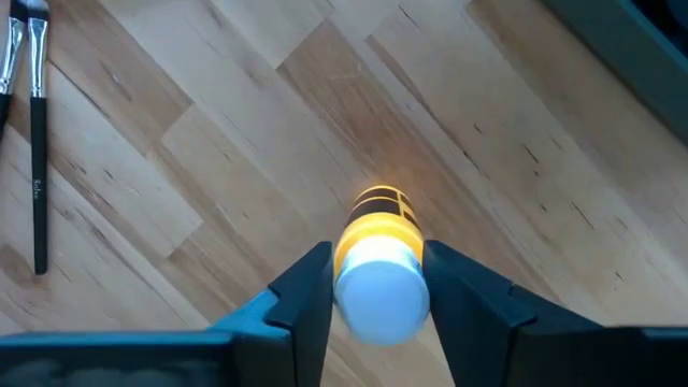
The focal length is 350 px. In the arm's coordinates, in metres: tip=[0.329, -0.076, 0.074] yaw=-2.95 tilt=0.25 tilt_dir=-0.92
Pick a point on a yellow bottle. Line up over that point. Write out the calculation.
Yellow bottle: pixel (381, 289)
Where the gripper would land: (385, 252)
Offset right in the picture ≈ -0.001 m
Offset up in the picture ≈ -0.005 m
Picture right, in the arm's axes = (cos(yaw), sin(yaw)) = (cos(-2.95), sin(-2.95)) = (-0.982, -0.190)
Picture up, in the arm's axes = (-sin(yaw), cos(yaw)) = (0.190, -0.982)
Move = offset right * picture right + offset up * picture up = -0.001 * (-0.982, -0.190) + (-0.005) * (0.190, -0.982) = (0.000, 0.005) m
Goal = tip + move = (0.329, -0.076) + (0.000, 0.005) = (0.329, -0.071) m
Distance to move = sqrt(0.000^2 + 0.005^2) = 0.005 m
Already lined up (within 0.02 m)? 0.005 < 0.02, so yes
